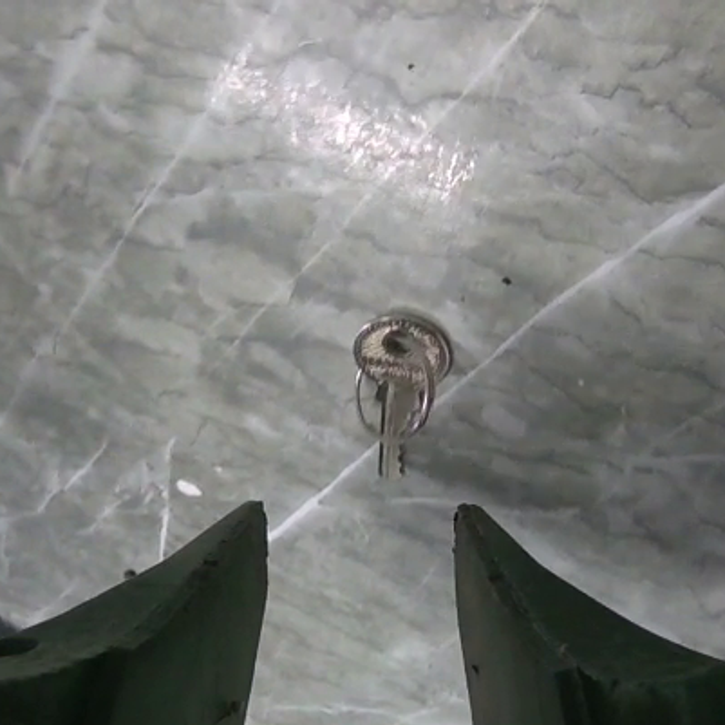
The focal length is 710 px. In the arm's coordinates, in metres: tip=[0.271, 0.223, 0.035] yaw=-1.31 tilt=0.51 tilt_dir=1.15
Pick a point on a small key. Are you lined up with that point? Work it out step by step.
Small key: pixel (396, 396)
Going straight down, the gripper lands at: (401, 459)
Gap right in the picture ≈ -0.002 m
Gap up in the picture ≈ 0.017 m
Picture right, in the arm's axes = (cos(yaw), sin(yaw)) = (cos(-1.31), sin(-1.31)) = (0.258, -0.966)
Picture up, in the arm's axes = (-sin(yaw), cos(yaw)) = (0.966, 0.258)
Move = gap right × picture right + gap up × picture up = -0.002 × (0.258, -0.966) + 0.017 × (0.966, 0.258) = (0.016, 0.006) m
Target = tip + move = (0.271, 0.223) + (0.016, 0.006) = (0.287, 0.229) m
Distance to move = √(0.016² + 0.006²) = 0.017 m
Lined up (within 0.02 m)? 0.017 < 0.02, so yes
